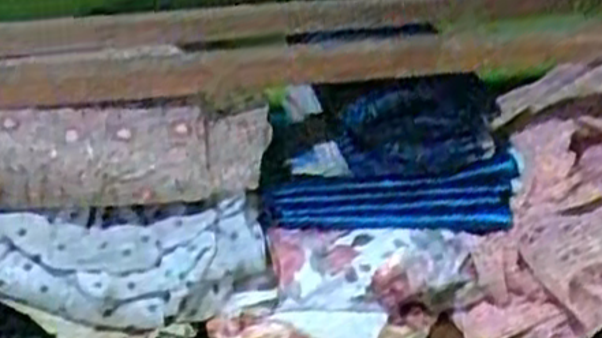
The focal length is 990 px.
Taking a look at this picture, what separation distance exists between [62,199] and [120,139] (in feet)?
0.214

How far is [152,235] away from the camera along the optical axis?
0.712m

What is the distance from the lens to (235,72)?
72.0 centimetres

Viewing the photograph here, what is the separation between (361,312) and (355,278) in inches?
1.05

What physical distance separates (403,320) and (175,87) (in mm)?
253

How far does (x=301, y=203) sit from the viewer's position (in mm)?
735

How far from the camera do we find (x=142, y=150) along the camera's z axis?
0.664m

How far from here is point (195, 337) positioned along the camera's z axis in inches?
28.99

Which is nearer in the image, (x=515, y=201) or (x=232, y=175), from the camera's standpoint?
(x=232, y=175)

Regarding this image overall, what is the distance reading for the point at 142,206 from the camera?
70.0 centimetres

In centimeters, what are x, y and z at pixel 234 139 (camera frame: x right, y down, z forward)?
(-4.7, -2.0, 68.9)

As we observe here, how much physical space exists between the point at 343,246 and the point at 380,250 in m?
0.028

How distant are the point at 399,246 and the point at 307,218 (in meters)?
0.070

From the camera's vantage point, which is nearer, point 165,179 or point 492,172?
point 165,179

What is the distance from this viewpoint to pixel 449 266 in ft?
2.438

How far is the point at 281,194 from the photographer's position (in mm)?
725

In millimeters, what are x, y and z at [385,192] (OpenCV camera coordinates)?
(63, 18, 756)

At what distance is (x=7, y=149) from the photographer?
0.653m

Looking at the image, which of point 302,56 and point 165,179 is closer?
point 165,179

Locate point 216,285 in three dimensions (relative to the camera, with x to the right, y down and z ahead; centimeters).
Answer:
(-6.1, 8.5, 71.5)

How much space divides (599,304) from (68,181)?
382 mm
